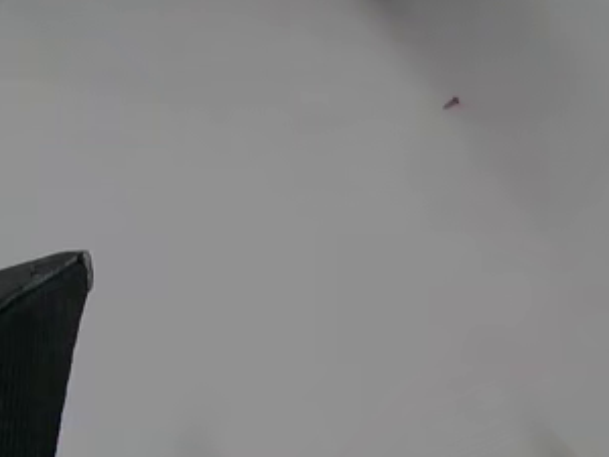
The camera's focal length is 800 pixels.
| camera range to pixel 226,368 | 190 mm |
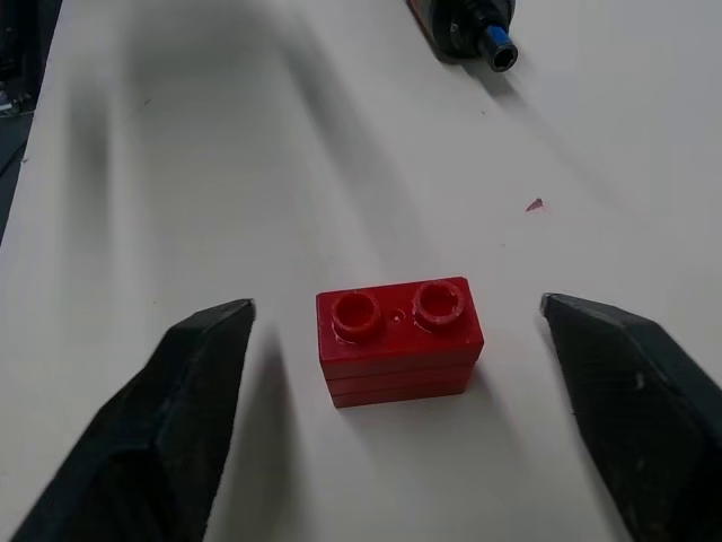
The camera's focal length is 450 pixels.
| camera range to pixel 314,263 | 128 mm |
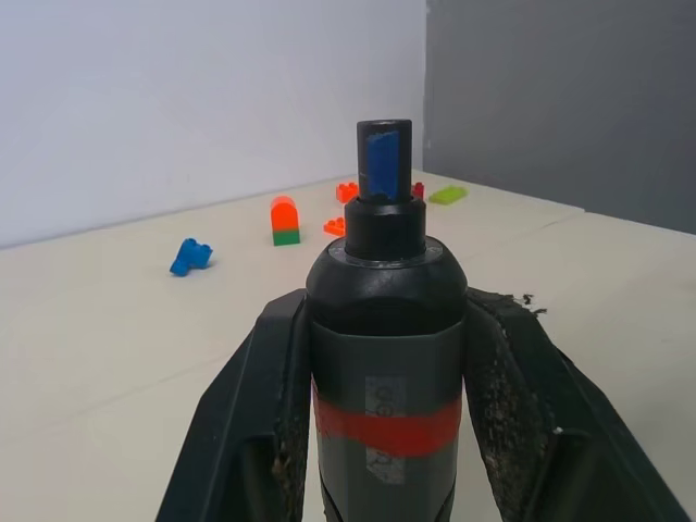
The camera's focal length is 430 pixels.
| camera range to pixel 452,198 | 659 mm |
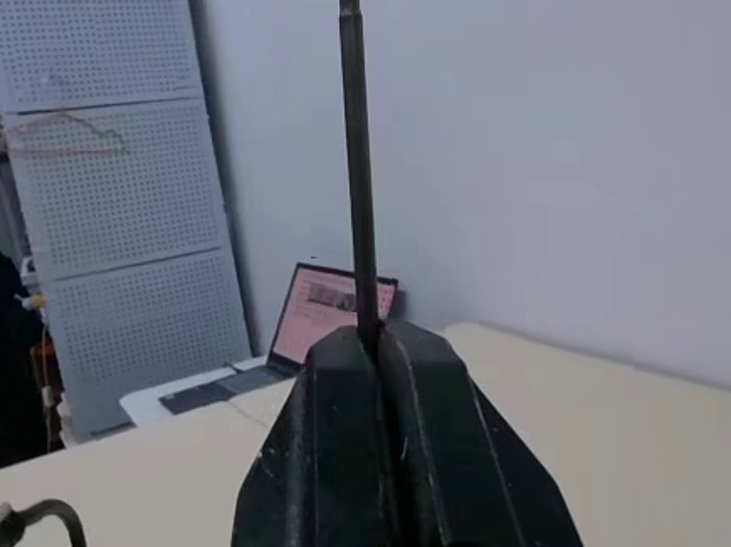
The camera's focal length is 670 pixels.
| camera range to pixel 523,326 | 871 mm |
